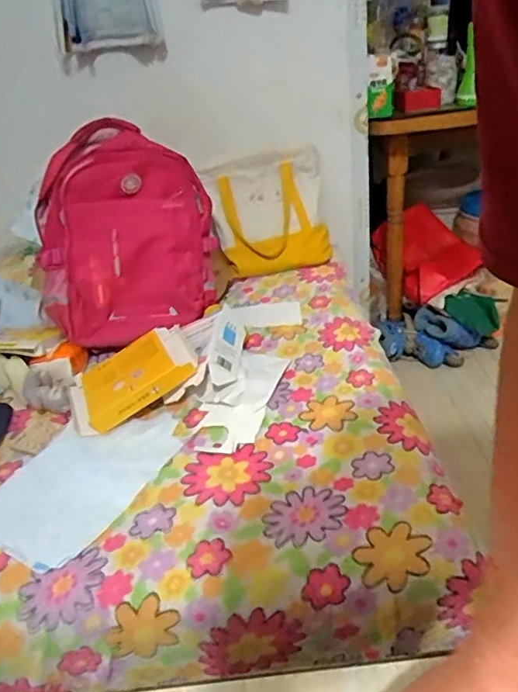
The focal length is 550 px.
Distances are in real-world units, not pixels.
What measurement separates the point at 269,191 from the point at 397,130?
1.314ft

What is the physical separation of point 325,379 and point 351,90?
2.704ft

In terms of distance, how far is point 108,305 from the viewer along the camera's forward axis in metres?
1.14

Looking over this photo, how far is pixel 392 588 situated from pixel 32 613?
46.7cm

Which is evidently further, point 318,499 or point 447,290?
point 447,290

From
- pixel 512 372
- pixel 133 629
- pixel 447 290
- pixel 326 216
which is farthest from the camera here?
pixel 447 290

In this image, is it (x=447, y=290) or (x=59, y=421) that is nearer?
(x=59, y=421)

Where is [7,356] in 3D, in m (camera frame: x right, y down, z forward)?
(-0.498, 0.021, 1.097)

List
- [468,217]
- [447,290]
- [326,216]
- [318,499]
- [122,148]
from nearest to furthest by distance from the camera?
[318,499] < [122,148] < [326,216] < [447,290] < [468,217]

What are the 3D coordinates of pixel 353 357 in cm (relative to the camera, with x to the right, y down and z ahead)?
(18.7, 2.2, 110.0)

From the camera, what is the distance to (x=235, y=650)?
2.369ft

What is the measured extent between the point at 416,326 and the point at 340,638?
1.28m

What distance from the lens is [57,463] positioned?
88.8 centimetres

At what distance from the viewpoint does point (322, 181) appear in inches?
58.46

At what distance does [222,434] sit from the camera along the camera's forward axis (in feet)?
3.07

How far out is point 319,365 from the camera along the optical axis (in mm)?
1087

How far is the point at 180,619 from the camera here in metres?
0.71

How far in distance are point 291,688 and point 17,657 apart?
49.0cm

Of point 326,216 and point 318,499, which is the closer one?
point 318,499

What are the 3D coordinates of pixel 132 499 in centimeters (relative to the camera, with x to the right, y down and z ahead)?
(-19.2, 23.4, 84.1)

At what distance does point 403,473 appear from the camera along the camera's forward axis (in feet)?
2.73

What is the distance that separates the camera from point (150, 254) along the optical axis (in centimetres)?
111.6

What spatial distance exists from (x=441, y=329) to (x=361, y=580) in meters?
1.23
